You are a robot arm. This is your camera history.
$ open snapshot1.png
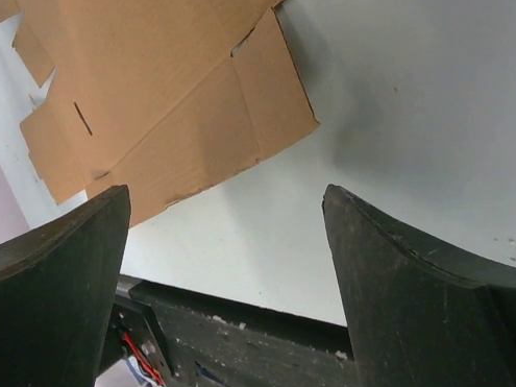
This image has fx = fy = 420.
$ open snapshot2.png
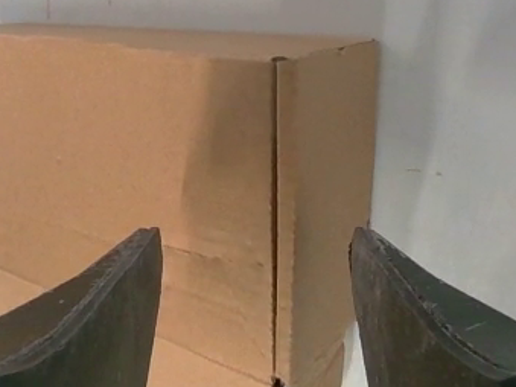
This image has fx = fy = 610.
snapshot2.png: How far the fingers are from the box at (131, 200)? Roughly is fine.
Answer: 2 inches
